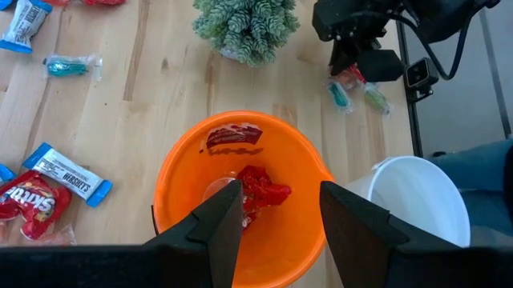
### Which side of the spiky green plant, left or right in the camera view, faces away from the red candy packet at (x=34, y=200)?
Right

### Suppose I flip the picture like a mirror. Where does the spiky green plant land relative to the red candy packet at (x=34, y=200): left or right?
Left

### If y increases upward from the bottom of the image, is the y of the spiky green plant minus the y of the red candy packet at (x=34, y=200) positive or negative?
Positive

